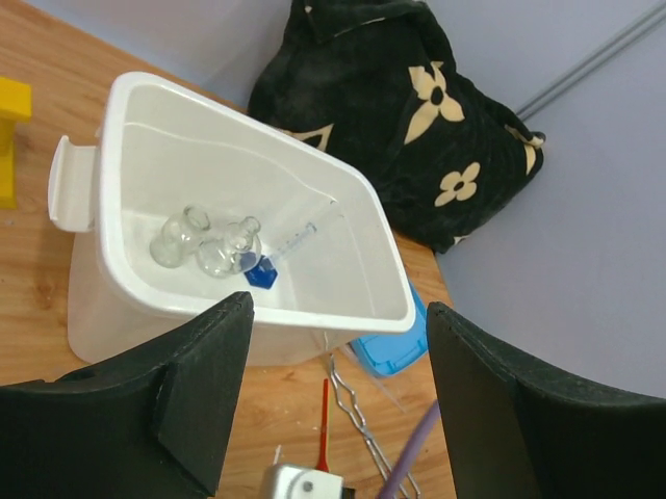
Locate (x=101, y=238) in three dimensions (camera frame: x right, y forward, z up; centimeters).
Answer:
(-14.9, 25.2, 0.9)

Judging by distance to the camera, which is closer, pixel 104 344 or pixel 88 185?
pixel 88 185

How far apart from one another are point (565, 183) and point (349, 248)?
24.00 inches

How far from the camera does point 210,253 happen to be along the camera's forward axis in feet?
1.601

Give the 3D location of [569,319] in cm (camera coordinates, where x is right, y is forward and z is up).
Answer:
(47.8, 83.6, -13.8)

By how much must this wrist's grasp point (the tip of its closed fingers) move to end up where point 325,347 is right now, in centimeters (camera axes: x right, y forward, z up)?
(-1.6, 32.4, -9.1)

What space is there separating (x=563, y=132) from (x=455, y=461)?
985 millimetres

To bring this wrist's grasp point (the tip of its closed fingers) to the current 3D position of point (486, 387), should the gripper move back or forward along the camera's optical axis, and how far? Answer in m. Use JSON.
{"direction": "back", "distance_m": 0.064}

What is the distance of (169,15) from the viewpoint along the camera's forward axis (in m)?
0.605

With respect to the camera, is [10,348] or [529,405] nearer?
[529,405]

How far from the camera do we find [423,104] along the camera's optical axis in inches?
26.05

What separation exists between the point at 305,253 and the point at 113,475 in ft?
1.742

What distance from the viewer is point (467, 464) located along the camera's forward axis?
0.097 m

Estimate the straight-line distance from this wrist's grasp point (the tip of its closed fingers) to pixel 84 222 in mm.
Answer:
225

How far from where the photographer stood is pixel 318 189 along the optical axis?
538 mm

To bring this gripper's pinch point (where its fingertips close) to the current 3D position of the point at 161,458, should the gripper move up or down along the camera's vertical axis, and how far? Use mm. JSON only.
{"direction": "down", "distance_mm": 21}

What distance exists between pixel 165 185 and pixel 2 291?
0.602 ft

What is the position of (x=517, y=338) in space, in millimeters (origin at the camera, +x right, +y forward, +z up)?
(386, 876, -185)

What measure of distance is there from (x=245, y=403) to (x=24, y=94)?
373 millimetres

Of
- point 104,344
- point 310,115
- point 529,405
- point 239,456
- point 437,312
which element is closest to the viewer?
point 529,405

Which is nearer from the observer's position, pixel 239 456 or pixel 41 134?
pixel 239 456

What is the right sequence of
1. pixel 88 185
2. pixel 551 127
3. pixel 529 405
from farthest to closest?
pixel 551 127 → pixel 88 185 → pixel 529 405

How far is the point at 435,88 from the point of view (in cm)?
66.8

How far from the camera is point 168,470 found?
0.262ft

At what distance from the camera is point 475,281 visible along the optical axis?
3.285 ft

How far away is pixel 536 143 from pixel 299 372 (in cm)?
71.6

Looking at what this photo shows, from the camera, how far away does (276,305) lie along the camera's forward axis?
0.566 m
